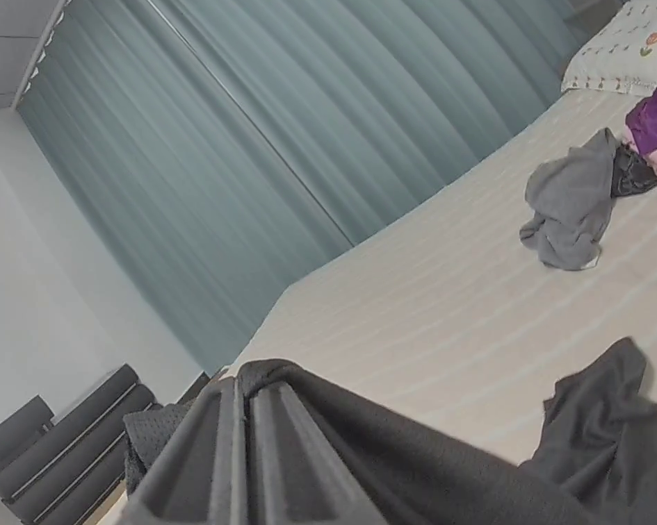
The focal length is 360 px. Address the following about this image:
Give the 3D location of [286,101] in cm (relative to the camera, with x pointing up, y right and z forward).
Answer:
(83.0, -19.8, 174.3)

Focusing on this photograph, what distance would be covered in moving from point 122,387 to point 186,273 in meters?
0.92

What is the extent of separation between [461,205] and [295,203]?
1.03 metres

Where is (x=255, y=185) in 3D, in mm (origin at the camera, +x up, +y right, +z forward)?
(431, -407, 1979)

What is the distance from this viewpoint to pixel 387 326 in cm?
84.7

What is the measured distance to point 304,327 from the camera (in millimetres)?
1196

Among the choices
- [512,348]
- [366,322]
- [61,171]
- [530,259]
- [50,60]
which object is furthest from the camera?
[61,171]

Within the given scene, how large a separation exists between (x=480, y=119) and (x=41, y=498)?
3.01m

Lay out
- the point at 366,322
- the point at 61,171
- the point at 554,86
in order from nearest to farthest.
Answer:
the point at 366,322 → the point at 554,86 → the point at 61,171

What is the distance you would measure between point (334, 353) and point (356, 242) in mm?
1146

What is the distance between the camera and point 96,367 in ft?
7.70

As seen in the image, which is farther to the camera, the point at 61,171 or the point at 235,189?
the point at 61,171

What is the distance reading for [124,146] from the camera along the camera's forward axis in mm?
2058

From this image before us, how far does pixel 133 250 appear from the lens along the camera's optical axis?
2.41 meters

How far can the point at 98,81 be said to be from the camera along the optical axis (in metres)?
1.89

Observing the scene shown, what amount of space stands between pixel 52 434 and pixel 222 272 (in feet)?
4.85

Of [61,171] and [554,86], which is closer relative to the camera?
[554,86]

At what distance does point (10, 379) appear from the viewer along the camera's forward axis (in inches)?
70.58

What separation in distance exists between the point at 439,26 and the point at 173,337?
2.71m

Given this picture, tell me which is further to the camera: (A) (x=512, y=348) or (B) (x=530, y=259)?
(B) (x=530, y=259)

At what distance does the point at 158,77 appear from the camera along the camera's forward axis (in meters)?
1.80

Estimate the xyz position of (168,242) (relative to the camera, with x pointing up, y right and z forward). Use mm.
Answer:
(119, -1083, 2294)

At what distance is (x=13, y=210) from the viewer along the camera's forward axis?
6.546ft
